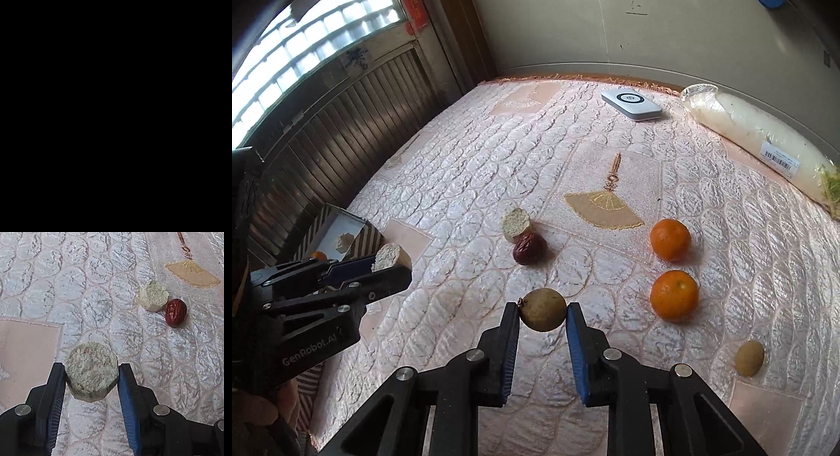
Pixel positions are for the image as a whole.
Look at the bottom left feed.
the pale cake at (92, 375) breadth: 2.8 cm
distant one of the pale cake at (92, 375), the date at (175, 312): the date
